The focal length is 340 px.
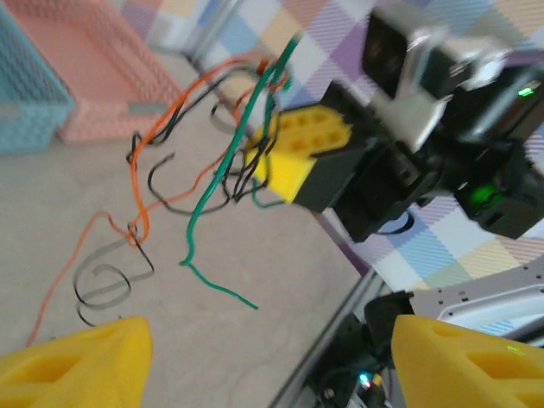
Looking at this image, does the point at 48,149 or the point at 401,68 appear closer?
the point at 401,68

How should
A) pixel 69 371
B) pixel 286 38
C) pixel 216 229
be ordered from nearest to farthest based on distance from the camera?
pixel 69 371
pixel 216 229
pixel 286 38

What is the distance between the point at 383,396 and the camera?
1.781 ft

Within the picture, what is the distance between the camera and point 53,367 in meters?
0.071

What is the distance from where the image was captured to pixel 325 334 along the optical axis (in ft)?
1.825

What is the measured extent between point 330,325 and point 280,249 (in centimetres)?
15.7

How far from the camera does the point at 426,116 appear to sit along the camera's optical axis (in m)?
0.205

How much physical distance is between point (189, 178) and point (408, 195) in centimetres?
43.6

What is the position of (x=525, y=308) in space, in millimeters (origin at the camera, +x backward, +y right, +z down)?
(-421, 316, 130)

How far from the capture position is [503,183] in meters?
0.267

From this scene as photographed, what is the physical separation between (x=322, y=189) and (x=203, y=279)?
0.993ft

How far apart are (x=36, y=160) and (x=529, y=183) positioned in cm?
51.8

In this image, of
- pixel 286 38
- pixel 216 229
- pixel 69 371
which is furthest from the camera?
pixel 286 38

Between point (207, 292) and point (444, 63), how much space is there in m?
0.382

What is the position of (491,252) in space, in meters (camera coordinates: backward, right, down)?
(-0.693, 0.451, 0.099)

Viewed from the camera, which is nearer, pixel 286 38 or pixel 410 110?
pixel 410 110

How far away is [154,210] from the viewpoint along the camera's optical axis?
1.595ft

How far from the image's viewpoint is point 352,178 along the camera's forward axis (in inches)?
8.96

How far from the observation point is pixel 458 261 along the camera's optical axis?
2.389 ft

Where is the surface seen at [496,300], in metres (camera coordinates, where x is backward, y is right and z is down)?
(-0.425, 0.283, 0.122)

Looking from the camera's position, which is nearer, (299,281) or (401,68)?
(401,68)

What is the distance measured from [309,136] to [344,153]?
0.077 ft

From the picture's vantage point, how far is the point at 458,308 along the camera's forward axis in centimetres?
43.5
